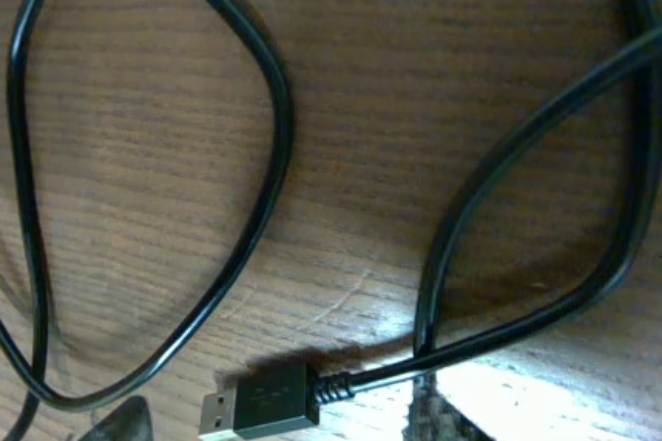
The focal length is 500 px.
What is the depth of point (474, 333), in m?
0.110
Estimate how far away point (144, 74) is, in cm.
13.0
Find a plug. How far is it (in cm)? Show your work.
Pixel: (266, 407)
Opposite edges: (251, 377), (264, 436)
Span in pixels = sqrt((264 - 251)^2 + (436 - 377)^2) = 60 px
Actual span ≈ 1.5 cm
Depth = focal length * actual span / span in pixels = 500 * 1.5 / 60 = 12.5 cm
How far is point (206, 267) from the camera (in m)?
0.136
